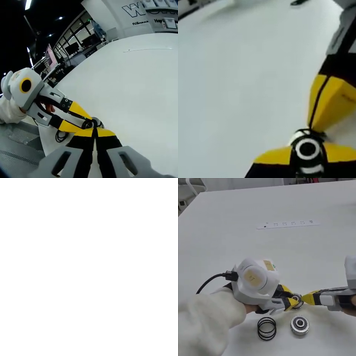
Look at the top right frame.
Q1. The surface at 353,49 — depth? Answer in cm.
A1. 11.1 cm

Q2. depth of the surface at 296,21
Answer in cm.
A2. 38.0 cm

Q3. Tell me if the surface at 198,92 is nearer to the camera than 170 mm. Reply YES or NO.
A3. NO

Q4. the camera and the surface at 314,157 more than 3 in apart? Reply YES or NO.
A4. YES

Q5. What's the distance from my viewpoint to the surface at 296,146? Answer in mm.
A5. 127 mm

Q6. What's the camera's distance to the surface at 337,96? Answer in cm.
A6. 11.5 cm

